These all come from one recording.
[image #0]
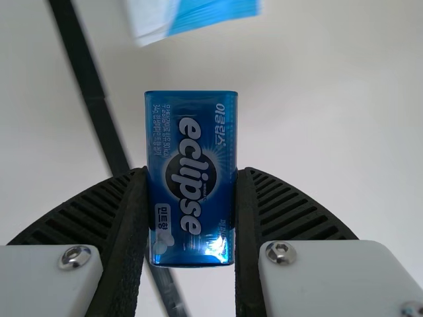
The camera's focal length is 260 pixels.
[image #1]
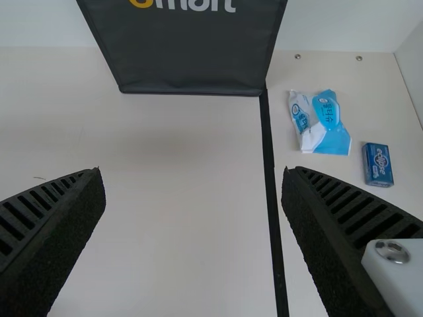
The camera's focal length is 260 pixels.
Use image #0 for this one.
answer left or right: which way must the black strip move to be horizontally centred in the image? right
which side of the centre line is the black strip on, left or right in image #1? right
